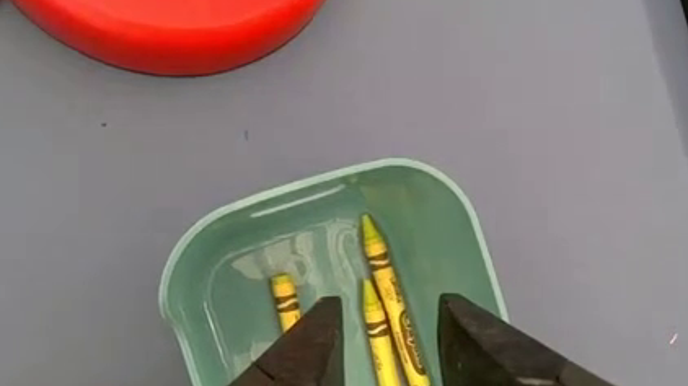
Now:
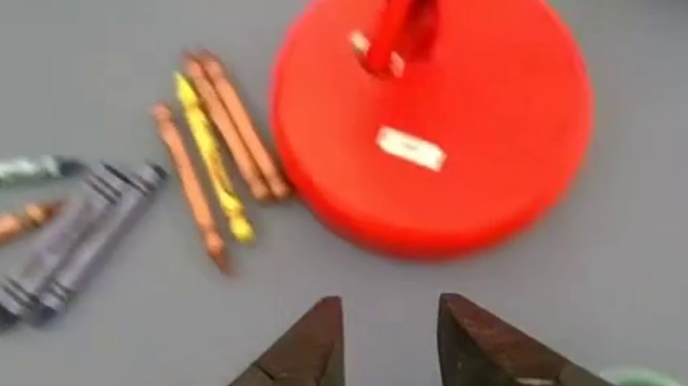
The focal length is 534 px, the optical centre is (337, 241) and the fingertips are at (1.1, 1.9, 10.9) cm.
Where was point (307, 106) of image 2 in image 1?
out of view
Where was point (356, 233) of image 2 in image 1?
[97, 44]
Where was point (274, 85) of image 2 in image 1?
out of view
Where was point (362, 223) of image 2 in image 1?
[109, 33]
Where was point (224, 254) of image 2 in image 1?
out of view
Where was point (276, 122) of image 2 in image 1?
out of view
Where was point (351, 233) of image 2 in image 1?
[89, 43]
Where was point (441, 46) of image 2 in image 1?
out of view
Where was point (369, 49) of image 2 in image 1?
out of view
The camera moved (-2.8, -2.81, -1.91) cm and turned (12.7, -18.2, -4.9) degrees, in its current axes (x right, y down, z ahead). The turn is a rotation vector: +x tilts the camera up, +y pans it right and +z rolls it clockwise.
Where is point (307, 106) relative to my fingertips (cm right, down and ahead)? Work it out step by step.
Same point in image 1: out of view, so can't triangulate
Depth ≈ 23.7 cm
Right of the camera = (x - centre x) * depth / focal length = (307 - 337) * 23.7 / 534 = -1.3 cm
Down from the camera = (y - centre y) * depth / focal length = (106 - 241) * 23.7 / 534 = -6.0 cm
From the fingertips = (right, down, depth) - fingertips = (-1.3, -6.0, 23.7) - (1.1, 1.9, 10.9) = (-2.4, -7.9, 12.8) cm
Between the fingers? no
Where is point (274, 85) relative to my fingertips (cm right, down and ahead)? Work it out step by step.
Same point in image 1: out of view, so can't triangulate
Depth ≈ 24.3 cm
Right of the camera = (x - centre x) * depth / focal length = (274 - 337) * 24.3 / 534 = -2.9 cm
Down from the camera = (y - centre y) * depth / focal length = (85 - 241) * 24.3 / 534 = -7.1 cm
From the fingertips = (right, down, depth) - fingertips = (-2.9, -7.1, 24.3) - (1.1, 1.9, 10.9) = (-4.0, -9.0, 13.4) cm
Between the fingers? no
